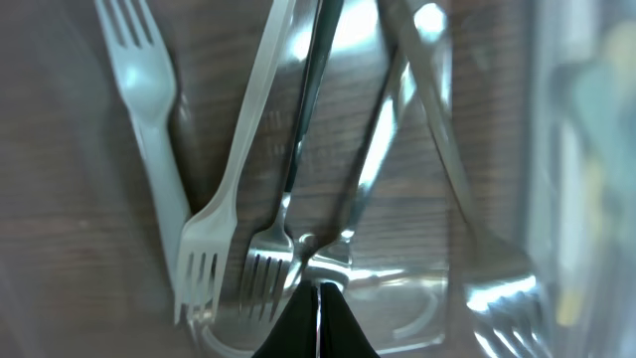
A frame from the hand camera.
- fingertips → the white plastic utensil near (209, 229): 4 in.
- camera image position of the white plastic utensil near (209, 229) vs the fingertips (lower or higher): Higher.
